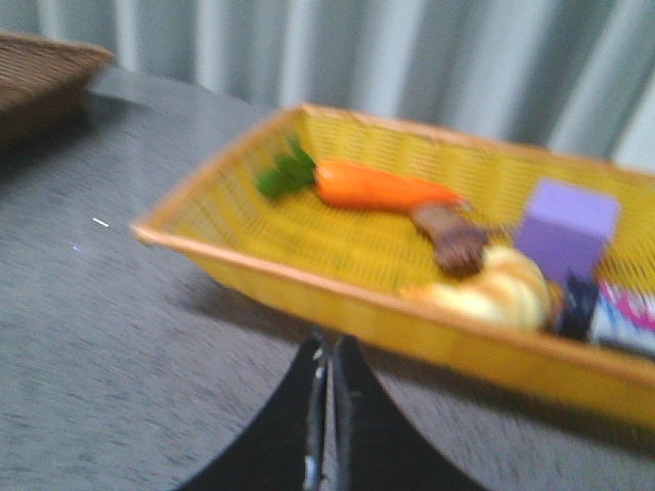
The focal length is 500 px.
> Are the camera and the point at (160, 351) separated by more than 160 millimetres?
Yes.
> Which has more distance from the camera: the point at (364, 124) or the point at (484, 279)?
It's the point at (364, 124).
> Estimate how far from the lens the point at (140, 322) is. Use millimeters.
I'd estimate 316 millimetres.
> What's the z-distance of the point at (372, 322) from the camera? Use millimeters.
I'd estimate 289 millimetres.
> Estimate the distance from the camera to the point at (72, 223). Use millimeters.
That's 402 millimetres.
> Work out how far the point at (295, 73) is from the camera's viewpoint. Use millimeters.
I'd estimate 701 millimetres.
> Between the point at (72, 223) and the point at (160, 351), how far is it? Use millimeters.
I'd say 166 millimetres.
